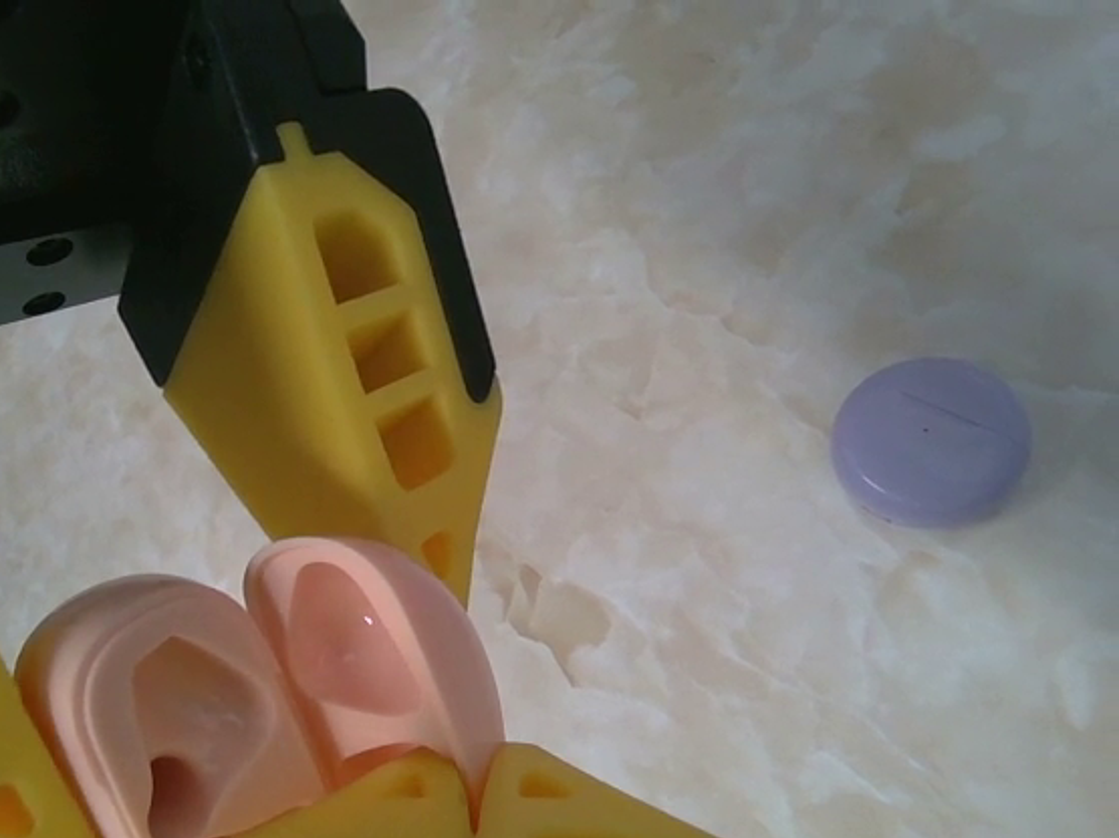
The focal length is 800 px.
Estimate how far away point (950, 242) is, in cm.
24.8
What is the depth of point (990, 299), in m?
0.237
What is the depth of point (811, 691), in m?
0.229
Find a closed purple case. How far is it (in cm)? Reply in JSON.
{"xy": [930, 440], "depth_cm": 21.6}
